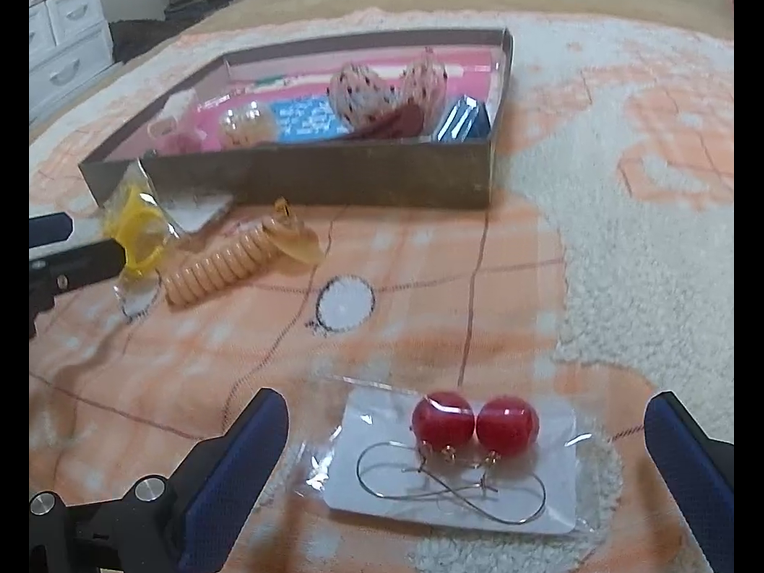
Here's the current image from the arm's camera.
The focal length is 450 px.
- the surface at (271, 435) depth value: 4.1 in
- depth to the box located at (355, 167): 8.4 in
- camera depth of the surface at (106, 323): 7.7 in
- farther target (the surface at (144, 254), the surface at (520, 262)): the surface at (144, 254)
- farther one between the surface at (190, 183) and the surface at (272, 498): the surface at (190, 183)
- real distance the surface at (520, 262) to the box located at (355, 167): 3.7 in
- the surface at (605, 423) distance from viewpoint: 4.6 in
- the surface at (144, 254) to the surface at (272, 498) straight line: 6.0 in
